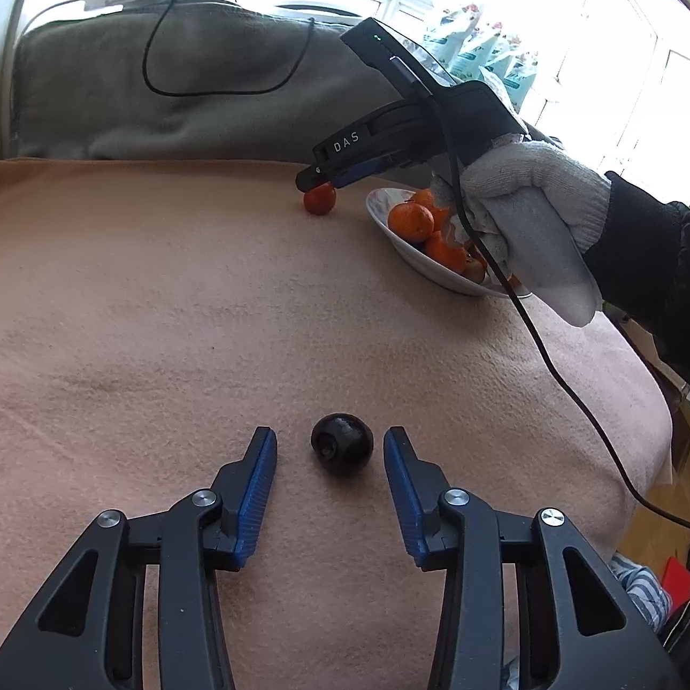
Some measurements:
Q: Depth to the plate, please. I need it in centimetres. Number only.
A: 29.6
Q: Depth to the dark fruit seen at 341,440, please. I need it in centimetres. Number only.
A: 11.9
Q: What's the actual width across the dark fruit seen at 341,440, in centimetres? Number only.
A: 2.3
